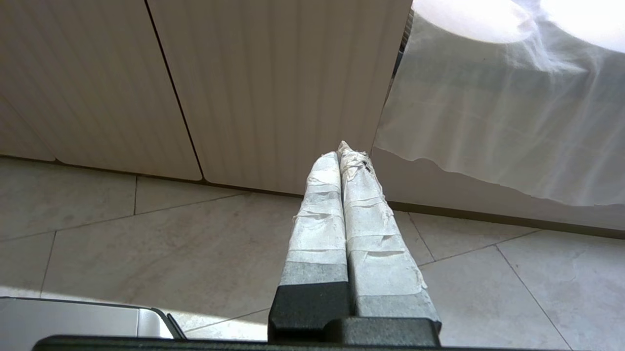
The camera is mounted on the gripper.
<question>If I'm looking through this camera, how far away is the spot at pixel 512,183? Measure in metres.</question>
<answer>0.744 metres</answer>
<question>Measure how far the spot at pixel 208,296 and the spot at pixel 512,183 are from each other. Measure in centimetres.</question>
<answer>76.1 centimetres</answer>
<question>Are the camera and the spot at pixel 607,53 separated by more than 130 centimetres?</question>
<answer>no</answer>
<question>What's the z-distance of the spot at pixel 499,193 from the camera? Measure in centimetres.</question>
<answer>79.0 centimetres</answer>
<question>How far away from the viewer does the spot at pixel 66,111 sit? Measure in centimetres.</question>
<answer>71.4 centimetres</answer>
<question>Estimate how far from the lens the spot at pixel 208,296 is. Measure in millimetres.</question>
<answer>713 millimetres</answer>
